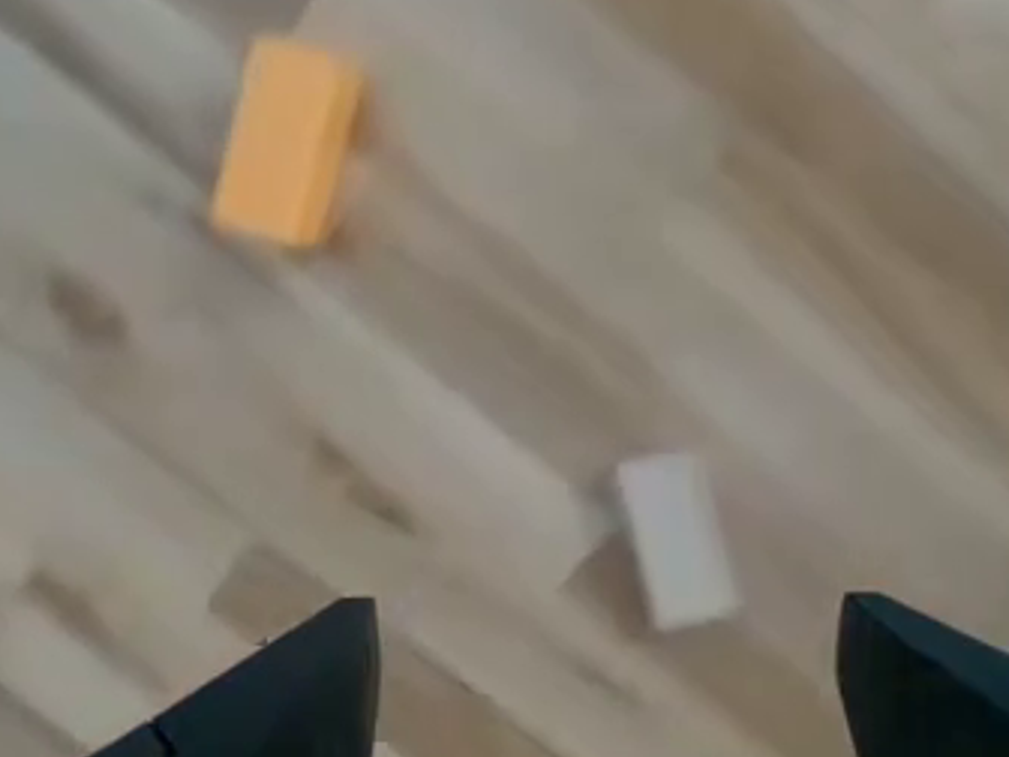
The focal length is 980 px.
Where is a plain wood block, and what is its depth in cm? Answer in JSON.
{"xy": [671, 542], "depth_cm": 34.5}
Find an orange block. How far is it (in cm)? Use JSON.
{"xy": [283, 139], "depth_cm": 30.9}
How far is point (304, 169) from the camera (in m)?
0.310
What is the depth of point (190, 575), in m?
0.384
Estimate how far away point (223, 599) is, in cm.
38.5
